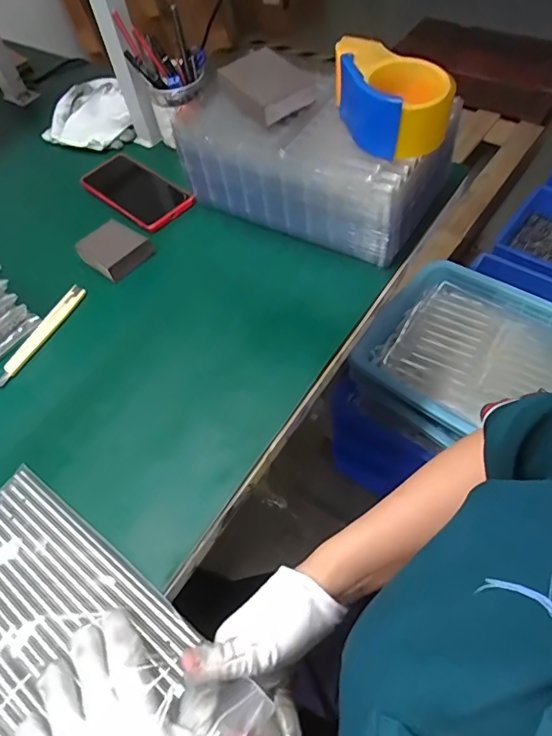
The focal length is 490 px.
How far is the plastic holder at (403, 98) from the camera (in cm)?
48.0
